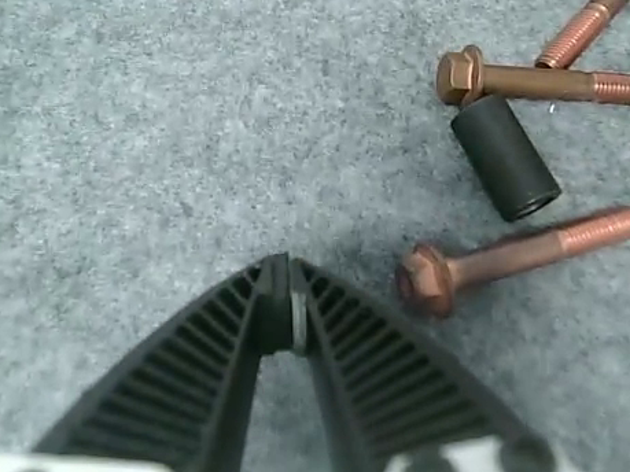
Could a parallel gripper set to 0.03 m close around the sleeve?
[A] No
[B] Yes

B

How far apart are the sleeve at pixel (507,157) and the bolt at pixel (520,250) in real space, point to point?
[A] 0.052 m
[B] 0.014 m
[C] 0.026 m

C

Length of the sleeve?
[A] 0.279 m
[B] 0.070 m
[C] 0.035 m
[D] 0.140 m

C

